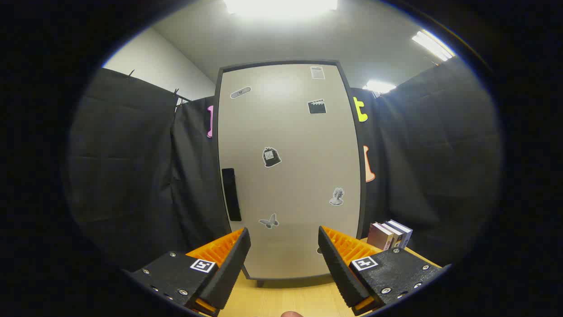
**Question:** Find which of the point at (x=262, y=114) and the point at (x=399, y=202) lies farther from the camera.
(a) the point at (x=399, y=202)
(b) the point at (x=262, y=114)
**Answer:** a

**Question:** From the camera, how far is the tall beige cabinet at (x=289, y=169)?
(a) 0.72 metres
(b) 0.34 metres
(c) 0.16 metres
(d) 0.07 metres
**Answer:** b

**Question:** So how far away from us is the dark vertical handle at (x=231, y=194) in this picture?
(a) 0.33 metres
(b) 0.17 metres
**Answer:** a

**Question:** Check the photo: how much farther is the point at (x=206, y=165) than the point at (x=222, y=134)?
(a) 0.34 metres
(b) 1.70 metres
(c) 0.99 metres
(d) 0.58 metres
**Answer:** d

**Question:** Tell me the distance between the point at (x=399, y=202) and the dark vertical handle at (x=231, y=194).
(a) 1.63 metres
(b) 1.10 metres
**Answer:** b

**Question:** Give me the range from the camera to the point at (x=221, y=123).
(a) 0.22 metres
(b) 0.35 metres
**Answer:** b

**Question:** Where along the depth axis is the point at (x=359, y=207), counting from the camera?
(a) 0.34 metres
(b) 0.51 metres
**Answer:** a

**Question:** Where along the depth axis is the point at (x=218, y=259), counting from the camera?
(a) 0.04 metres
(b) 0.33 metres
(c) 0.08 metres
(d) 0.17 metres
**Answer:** c

